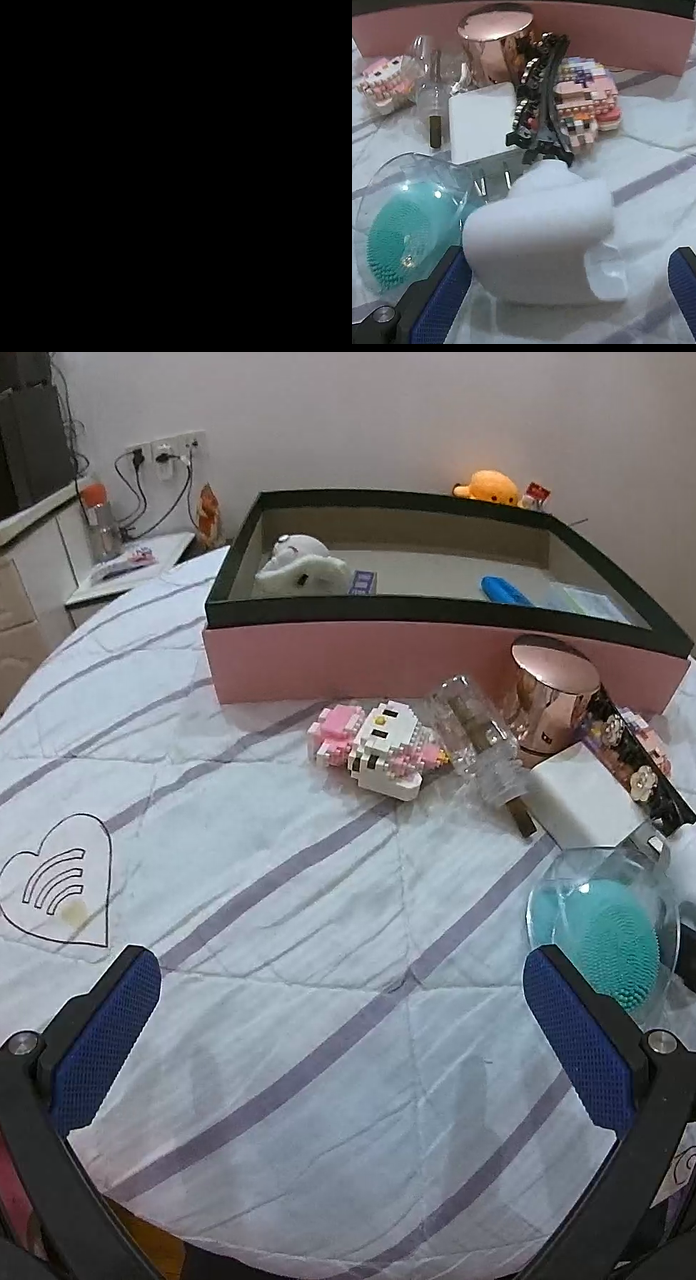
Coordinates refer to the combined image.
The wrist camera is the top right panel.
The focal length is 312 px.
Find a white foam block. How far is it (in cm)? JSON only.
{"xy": [541, 235], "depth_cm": 8.7}
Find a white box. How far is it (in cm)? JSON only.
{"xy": [481, 118], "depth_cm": 15.7}
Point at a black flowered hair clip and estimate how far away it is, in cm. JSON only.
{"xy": [537, 93], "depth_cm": 15.0}
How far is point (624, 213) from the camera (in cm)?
14.3
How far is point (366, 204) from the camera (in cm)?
14.6
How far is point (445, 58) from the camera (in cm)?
19.4
